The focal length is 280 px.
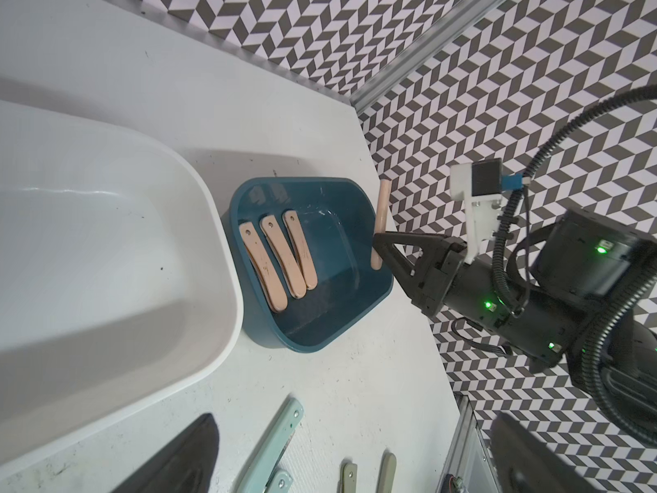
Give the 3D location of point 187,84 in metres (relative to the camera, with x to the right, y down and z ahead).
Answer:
(-0.159, -0.172, 0.336)

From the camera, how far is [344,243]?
17.93 inches

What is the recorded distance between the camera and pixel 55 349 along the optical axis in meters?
0.186

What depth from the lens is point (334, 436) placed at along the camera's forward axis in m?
0.330

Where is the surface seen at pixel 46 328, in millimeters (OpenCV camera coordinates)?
(-183, 51, 186)

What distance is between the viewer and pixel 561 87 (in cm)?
47.4

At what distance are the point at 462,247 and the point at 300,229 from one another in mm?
204

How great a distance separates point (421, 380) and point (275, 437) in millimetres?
360

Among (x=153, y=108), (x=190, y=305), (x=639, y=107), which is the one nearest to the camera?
(x=190, y=305)

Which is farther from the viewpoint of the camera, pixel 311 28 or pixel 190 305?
pixel 311 28

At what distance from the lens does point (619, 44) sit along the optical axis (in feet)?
1.390

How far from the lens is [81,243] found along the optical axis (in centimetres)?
21.3

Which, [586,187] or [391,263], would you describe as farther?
[586,187]

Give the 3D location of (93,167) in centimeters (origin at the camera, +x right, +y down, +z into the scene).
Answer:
(-16.3, -5.0, 20.6)

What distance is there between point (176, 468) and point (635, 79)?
689mm

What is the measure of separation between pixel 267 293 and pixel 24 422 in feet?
0.635

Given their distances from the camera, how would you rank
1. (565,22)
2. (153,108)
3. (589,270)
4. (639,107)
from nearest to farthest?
(589,270), (153,108), (639,107), (565,22)

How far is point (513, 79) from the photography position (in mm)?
515

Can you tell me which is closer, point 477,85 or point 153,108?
point 153,108

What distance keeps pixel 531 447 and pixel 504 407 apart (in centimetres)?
73.5

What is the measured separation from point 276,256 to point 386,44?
0.470 m

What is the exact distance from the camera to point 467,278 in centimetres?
25.7

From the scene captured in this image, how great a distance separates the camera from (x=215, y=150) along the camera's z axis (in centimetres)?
33.5
